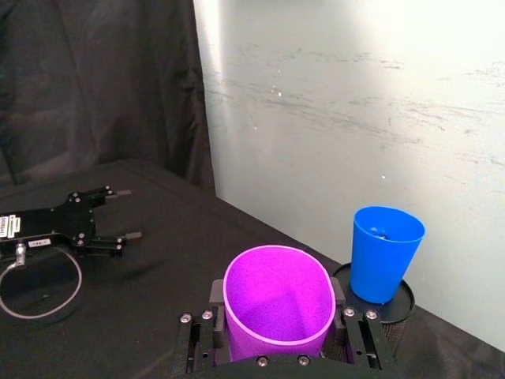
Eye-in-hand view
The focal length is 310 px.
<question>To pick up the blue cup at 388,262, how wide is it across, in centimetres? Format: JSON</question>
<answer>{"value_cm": 5.3}</answer>
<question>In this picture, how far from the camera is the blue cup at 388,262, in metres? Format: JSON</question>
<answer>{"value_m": 0.276}</answer>
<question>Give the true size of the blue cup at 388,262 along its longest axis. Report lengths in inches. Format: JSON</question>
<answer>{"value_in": 3.7}</answer>
